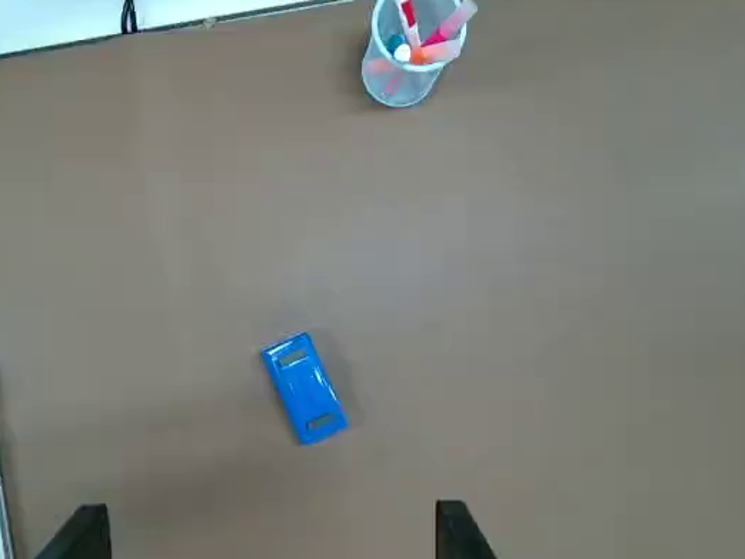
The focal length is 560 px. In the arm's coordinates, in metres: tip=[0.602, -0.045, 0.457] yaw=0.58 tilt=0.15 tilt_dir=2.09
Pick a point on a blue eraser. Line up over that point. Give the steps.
Blue eraser: at (295, 366)
Spot straight below the gripper: (297, 379)
Offset right in the image ≈ -0.003 m
Offset up in the image ≈ 0.014 m
Image right, in the arm's axes = (cos(yaw), sin(yaw)) = (cos(0.58), sin(0.58)) = (0.836, 0.548)
Image up, in the arm's axes = (-sin(yaw), cos(yaw)) = (-0.548, 0.836)
Move = offset right × image right + offset up × image up = -0.003 × (0.836, 0.548) + 0.014 × (-0.548, 0.836) = (-0.010, 0.010) m
New position = tip + move = (0.602, -0.045) + (-0.010, 0.010) = (0.592, -0.035) m
Distance to move = √((-0.010)² + 0.010²) = 0.014 m
Lined up before the move (within 0.02 m)? 0.014 < 0.02, so yes
